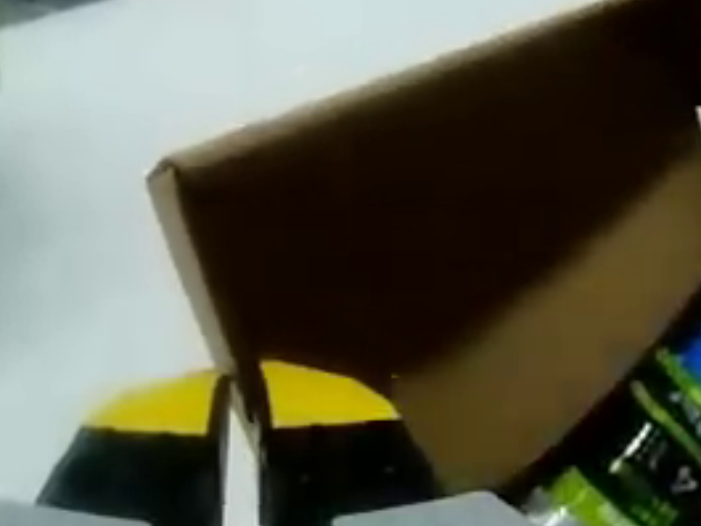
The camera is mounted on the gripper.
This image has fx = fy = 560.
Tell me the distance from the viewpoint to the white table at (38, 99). Roughly 0.576 m.
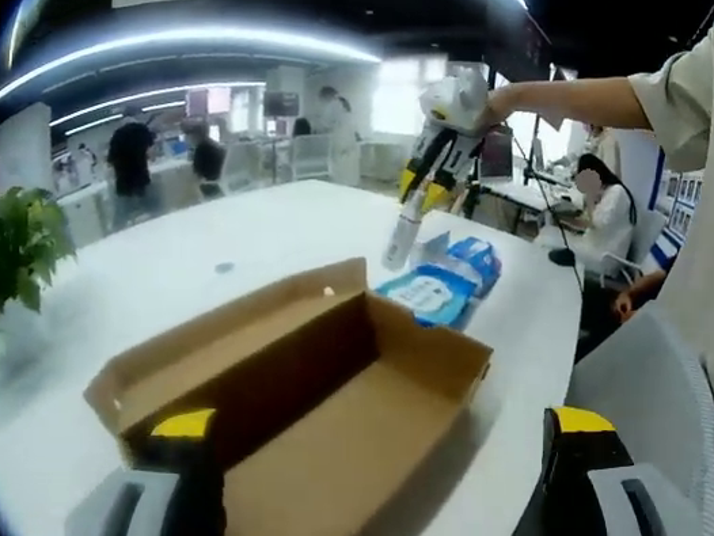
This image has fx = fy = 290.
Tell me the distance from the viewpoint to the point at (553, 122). Roughly 1.416 m.
